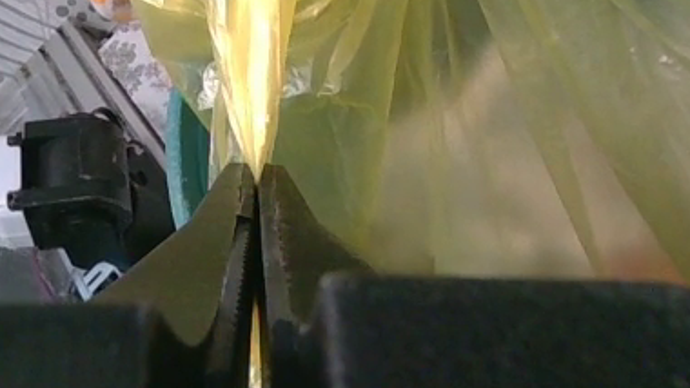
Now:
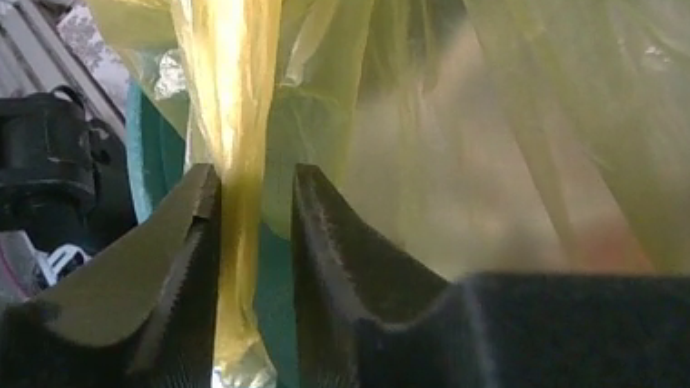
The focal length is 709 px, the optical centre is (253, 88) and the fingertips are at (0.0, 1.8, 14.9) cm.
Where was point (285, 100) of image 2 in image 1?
[323, 109]
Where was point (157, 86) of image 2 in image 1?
[199, 96]
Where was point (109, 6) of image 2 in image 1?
[163, 16]
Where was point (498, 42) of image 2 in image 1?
[518, 52]
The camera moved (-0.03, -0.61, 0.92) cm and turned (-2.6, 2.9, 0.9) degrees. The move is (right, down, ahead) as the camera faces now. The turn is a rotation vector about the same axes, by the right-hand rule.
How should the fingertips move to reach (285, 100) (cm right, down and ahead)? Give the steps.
Same point in image 1: (323, 109)
Lens distortion: small
With the camera's turn undone = (323, 109) rotated by (2.6, -2.9, -0.9) degrees = (287, 76)
Disparity in y = 76 - 100 = -24 px
Pixels from centre = 76 - 88 = -12 px
Depth = (focal length × move down - pixels from centre × move ahead) / disparity = (709 × (-0.61) - (-12) × 0.92) / (-24) = (-432.49 - (-11.04)) / (-24) = -421.45 / (-24) = 17.6 cm
Right of the camera = (x - centre x) × depth / focal length = (285 - 253) × 17.6 / 709 = 0.8 cm
Down from the camera = (y - centre y) × depth / focal length = (100 - 88) × 17.6 / 709 = 0.3 cm
Offset = (right, down, depth) - fingertips = (0.8, 0.3, 17.6) - (0.0, 1.8, 14.9) = (0.8, -1.5, 2.7) cm
Would closing now pinch that exact spot? no
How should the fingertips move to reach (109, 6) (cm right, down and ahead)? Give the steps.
Same point in image 1: (163, 16)
Lens distortion: small
With the camera's turn undone = (163, 16) rotated by (2.6, -2.9, -0.9) degrees = (124, -16)
Disparity in y = -16 - 6 = -22 px
Pixels from centre = -16 - 88 = -104 px
Depth = (focal length × move down - pixels from centre × move ahead) / disparity = (709 × (-0.61) - (-104) × 0.92) / (-22) = (-432.49 - (-95.68)) / (-22) = -336.81 / (-22) = 15.3 cm
Right of the camera = (x - centre x) × depth / focal length = (109 - 253) × 15.3 / 709 = -3.1 cm
Down from the camera = (y - centre y) × depth / focal length = (6 - 88) × 15.3 / 709 = -1.8 cm
Offset = (right, down, depth) - fingertips = (-3.1, -1.8, 15.3) - (0.0, 1.8, 14.9) = (-3.1, -3.6, 0.4) cm
Would closing now pinch that exact spot? no
